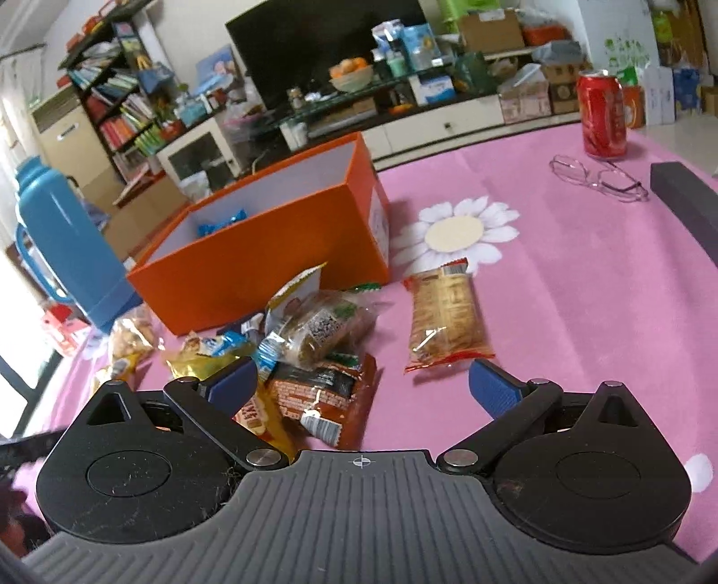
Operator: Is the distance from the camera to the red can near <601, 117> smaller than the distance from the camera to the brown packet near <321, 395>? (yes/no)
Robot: no
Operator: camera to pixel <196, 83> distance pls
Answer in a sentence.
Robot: The camera's distance to pixel <196, 83> comes out to 5.9 ft.
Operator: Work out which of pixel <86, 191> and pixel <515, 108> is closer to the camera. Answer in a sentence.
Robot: Looking at pixel <86, 191> and pixel <515, 108>, what sits nearer the lens is pixel <515, 108>.
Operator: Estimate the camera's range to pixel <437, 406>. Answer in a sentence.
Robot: The z-distance from the camera to pixel <437, 406> is 0.6 ft.
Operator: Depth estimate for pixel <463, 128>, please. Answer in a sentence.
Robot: The scene depth at pixel <463, 128> is 4.6 ft.
